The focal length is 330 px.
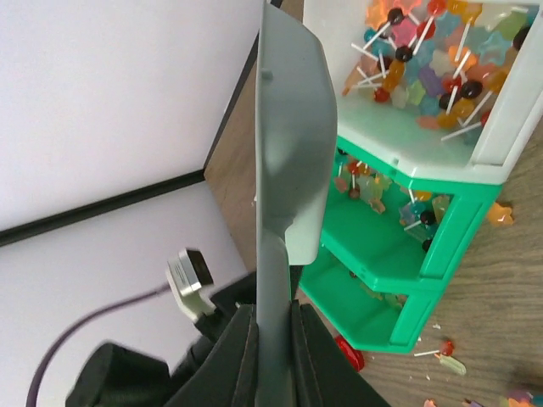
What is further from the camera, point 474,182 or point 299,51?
point 474,182

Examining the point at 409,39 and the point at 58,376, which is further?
the point at 58,376

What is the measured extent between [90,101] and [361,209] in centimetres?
40.9

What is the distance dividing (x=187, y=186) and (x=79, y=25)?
24.01 inches

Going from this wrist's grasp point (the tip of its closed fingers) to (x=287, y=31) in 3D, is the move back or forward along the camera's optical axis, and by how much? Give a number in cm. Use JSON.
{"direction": "forward", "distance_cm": 2.2}

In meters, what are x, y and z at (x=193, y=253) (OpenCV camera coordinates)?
(-0.079, 0.052, 0.345)

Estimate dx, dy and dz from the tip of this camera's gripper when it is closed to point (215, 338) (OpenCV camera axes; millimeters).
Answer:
(-49, 83, 190)

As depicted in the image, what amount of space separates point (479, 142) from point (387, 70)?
0.118 m

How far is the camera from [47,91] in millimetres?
422

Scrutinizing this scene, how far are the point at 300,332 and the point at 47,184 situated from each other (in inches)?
28.50

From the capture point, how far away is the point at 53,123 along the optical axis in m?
0.484

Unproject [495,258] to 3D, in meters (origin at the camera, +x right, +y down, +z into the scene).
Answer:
(0.200, 0.048, 0.289)

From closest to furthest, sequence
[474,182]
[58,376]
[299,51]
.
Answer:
[299,51] < [474,182] < [58,376]

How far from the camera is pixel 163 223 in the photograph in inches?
35.22

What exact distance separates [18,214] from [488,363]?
854 mm

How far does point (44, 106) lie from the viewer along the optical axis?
1.459 feet

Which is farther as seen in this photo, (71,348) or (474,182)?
(71,348)

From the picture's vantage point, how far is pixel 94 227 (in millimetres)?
830

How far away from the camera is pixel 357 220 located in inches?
14.60

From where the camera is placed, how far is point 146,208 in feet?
2.927

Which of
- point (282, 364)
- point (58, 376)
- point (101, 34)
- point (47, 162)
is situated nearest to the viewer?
point (282, 364)

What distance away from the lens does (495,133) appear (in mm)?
213

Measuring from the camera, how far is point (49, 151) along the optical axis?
545 millimetres

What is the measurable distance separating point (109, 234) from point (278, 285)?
0.852 meters

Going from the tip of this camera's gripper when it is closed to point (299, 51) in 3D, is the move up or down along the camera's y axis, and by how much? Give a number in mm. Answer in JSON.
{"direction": "up", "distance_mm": 86}

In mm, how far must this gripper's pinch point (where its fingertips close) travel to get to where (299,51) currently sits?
88

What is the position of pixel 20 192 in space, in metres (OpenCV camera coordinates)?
(-0.477, -0.020, 0.627)
